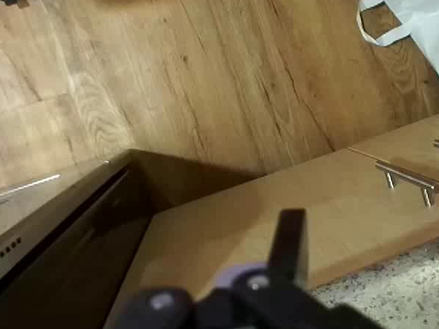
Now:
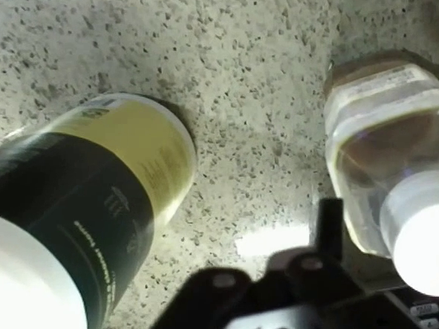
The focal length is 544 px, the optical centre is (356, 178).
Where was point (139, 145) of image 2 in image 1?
out of view
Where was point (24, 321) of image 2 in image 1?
out of view
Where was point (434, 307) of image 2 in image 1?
out of view
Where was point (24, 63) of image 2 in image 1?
out of view
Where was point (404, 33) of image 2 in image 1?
out of view
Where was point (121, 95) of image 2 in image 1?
out of view
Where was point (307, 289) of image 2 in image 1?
on the gripper
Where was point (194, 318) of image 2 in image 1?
on the gripper
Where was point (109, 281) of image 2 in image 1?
out of view
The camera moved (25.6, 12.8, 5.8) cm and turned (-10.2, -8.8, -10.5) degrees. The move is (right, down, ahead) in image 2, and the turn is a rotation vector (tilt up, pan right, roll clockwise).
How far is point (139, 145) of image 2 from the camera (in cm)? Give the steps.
In image 1: out of view, so can't triangulate
Depth by eye ≈ 27.8 cm
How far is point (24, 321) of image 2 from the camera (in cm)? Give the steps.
In image 1: out of view, so can't triangulate
Depth by eye ≈ 16.8 cm
